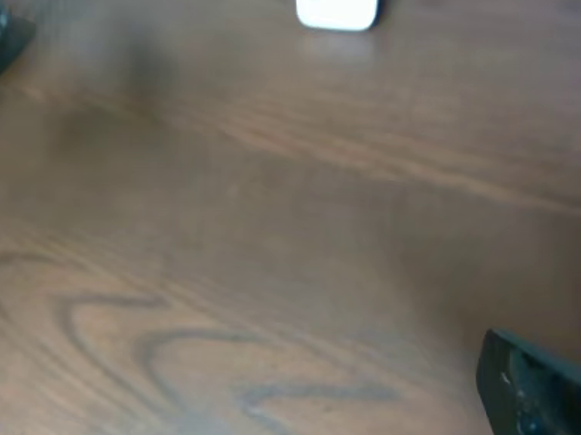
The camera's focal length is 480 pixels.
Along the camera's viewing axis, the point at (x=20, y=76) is 596 millimeters out.
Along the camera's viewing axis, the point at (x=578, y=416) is 75 millimeters out.
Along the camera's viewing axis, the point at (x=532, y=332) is 377 millimeters out.
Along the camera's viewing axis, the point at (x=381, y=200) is 444 millimeters out.
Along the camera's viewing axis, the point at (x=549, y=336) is 374 millimeters out.
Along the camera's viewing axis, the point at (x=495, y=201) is 432 millimeters out.
